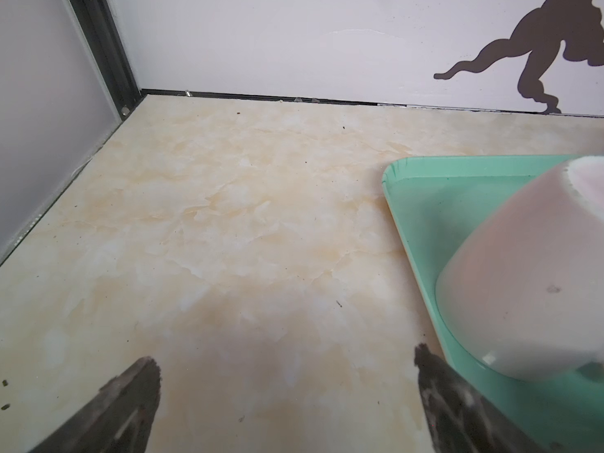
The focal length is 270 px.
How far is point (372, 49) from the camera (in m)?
0.378
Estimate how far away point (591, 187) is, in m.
0.120
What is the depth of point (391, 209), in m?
0.244
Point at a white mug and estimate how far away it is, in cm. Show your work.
Pixel: (555, 284)
Edge pixels: (554, 166), (554, 374)
Size in pixels = 374 − 166 = 208 px
Actual size ≈ 10.5 cm
Distance from the camera = focal length × actual size ÷ size in pixels = 270 × 10.5 ÷ 208 = 13.6 cm
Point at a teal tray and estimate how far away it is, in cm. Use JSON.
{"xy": [443, 193], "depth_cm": 26.8}
